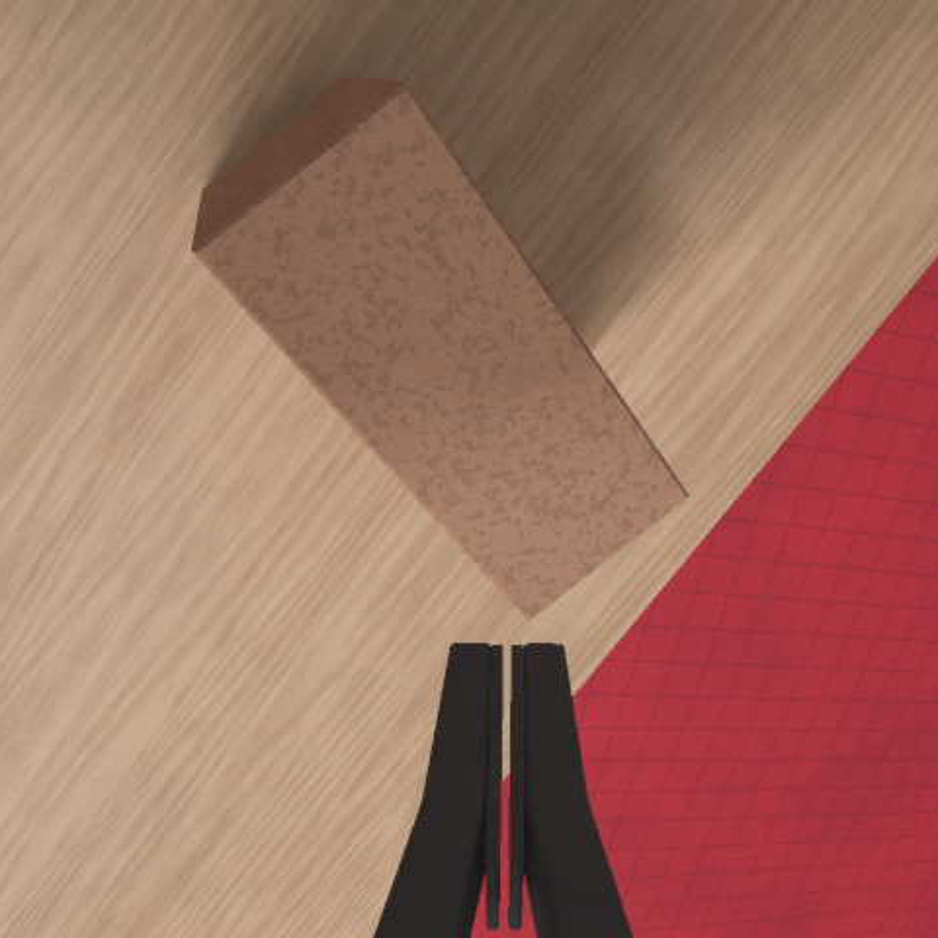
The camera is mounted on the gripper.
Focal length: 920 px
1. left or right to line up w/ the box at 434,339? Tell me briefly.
Left for the box.
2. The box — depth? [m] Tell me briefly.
Estimated at 0.168m.
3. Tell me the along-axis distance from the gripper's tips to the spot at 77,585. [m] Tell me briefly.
The spot at 77,585 is 0.096m ahead.
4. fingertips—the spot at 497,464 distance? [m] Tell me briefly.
Roughly 0.061m.
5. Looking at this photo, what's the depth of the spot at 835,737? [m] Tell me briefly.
0.373m from the camera.
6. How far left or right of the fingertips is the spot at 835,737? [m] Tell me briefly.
Approximately 0.127m to the right.
